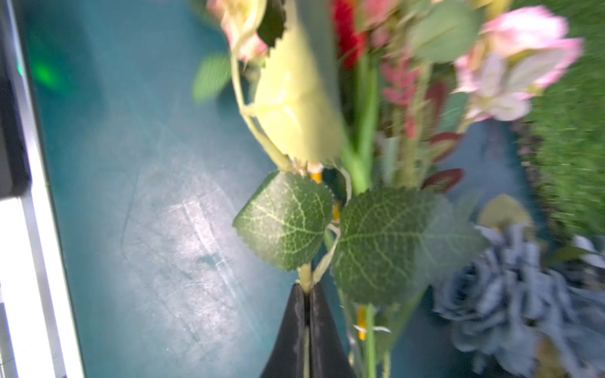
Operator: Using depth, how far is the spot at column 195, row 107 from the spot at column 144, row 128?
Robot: about 4.3 centimeters
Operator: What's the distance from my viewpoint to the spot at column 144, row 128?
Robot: about 17.3 centimeters
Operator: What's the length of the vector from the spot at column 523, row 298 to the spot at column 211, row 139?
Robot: about 26.3 centimeters
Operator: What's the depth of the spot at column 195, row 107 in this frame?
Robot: about 17.8 centimeters
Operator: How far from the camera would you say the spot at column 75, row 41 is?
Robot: about 16.9 centimeters
